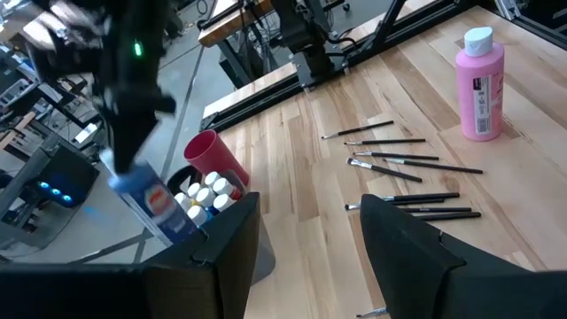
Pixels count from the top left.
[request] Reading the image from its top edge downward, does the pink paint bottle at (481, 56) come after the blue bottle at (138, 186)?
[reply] no
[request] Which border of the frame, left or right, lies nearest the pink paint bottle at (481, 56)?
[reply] right
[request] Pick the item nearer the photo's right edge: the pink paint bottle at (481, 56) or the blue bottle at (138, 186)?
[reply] the pink paint bottle
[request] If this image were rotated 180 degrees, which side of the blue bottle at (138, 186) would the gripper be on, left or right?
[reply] left
